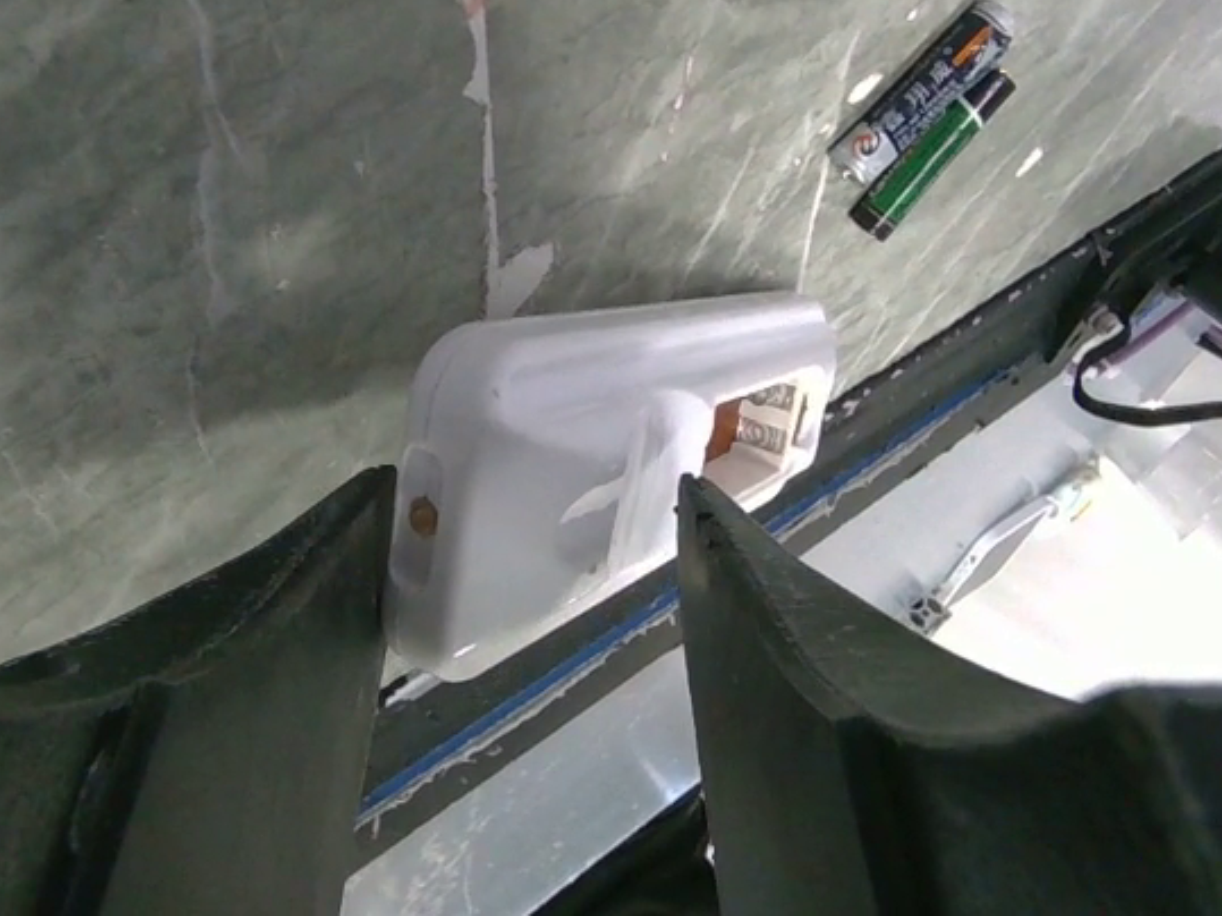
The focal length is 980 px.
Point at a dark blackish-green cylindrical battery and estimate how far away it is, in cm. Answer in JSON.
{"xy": [930, 146], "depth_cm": 21.1}
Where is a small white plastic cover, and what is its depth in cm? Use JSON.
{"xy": [563, 404], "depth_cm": 13.8}
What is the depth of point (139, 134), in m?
0.104
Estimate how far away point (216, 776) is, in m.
0.073
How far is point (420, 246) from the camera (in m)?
0.144
